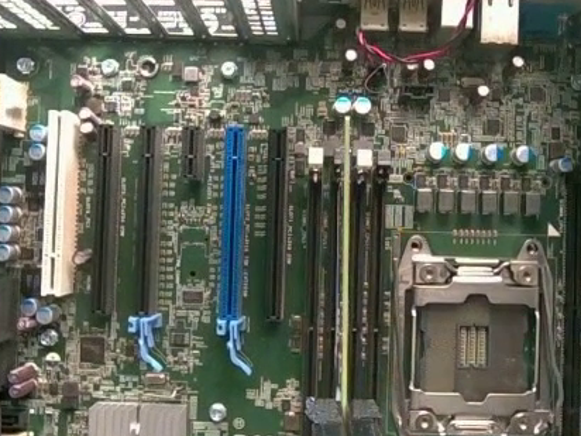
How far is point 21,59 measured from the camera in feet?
0.903

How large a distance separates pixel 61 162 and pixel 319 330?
0.472 ft

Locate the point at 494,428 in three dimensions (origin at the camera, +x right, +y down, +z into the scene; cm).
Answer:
(9.6, 9.9, 25.8)

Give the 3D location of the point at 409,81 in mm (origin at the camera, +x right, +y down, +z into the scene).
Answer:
(58, -67, 267)

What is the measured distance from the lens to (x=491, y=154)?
257 mm

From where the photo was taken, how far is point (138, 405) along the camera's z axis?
0.267 m

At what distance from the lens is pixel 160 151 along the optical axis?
26.8 cm

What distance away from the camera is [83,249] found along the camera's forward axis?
27.3 cm

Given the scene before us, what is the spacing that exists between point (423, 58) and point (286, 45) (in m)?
0.066

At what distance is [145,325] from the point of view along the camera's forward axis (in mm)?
258

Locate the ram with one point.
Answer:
(346,261)

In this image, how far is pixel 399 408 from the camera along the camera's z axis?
0.861 ft

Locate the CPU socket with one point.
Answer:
[473, 337]

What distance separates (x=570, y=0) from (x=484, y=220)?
0.108 metres

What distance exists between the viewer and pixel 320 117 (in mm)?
269

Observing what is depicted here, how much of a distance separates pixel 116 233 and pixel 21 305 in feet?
0.181
